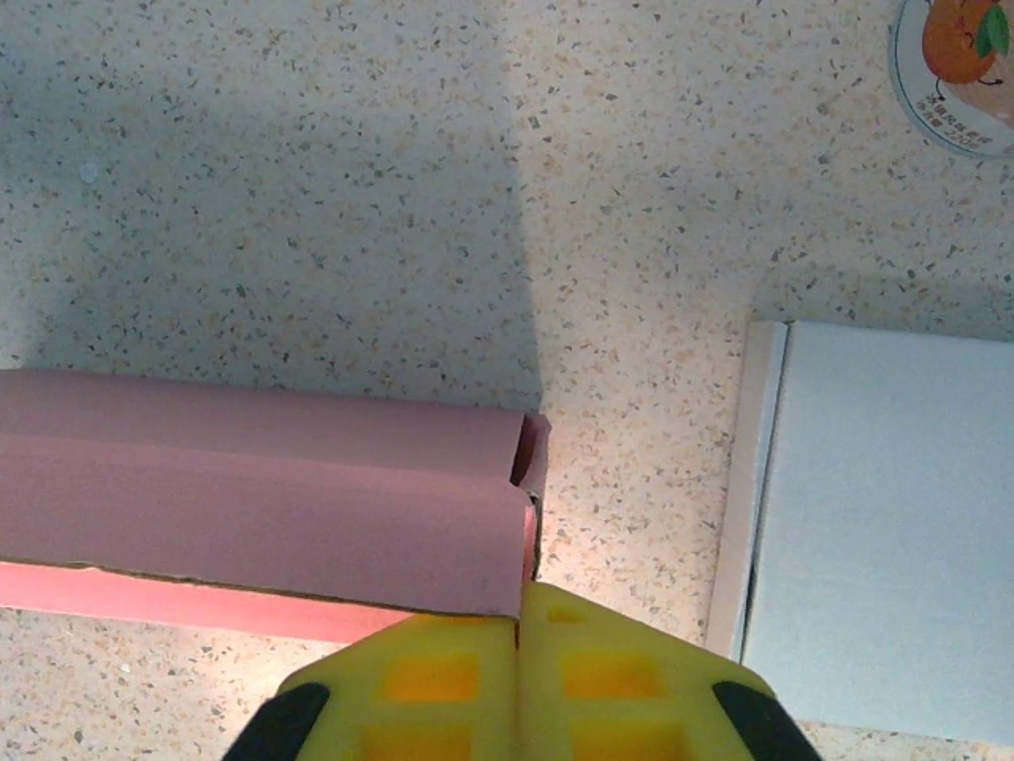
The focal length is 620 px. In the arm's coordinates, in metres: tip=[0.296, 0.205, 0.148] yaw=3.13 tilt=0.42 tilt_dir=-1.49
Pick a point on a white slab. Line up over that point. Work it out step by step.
White slab: pixel (888, 525)
Where the gripper would land: (531, 465)
Error right in the image ~ 0.113 m
Error up in the image ~ -0.015 m
Image right, in the arm's axes = (cos(yaw), sin(yaw)) = (cos(3.13), sin(3.13)) = (-1.000, 0.012)
Image up, in the arm's axes = (-sin(yaw), cos(yaw)) = (-0.012, -1.000)
Move = error right * image right + error up * image up = 0.113 * (-1.000, 0.012) + (-0.015) * (-0.012, -1.000) = (-0.113, 0.016) m
Target = tip + move = (0.296, 0.205) + (-0.113, 0.016) = (0.183, 0.221) m
Distance to move = sqrt((-0.113)**2 + 0.016**2) = 0.114 m
Lined up before the move (within 0.02 m)? 0.114 >= 0.02, so no
